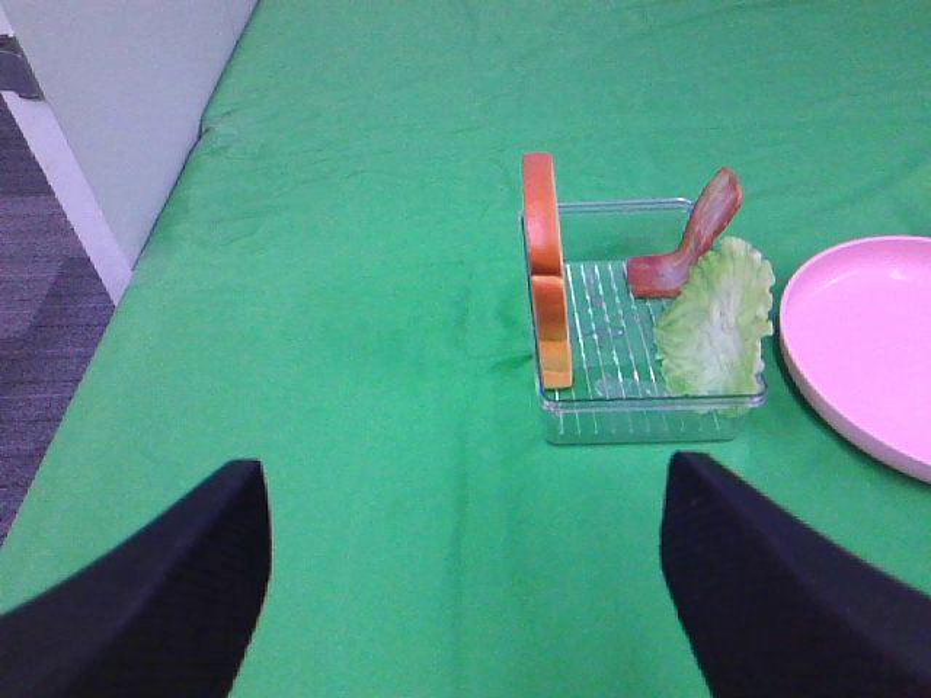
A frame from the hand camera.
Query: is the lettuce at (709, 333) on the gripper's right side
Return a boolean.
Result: True
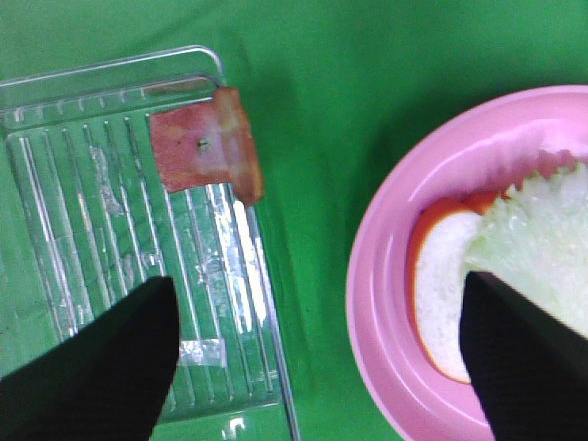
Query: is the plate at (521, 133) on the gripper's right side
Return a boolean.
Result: True
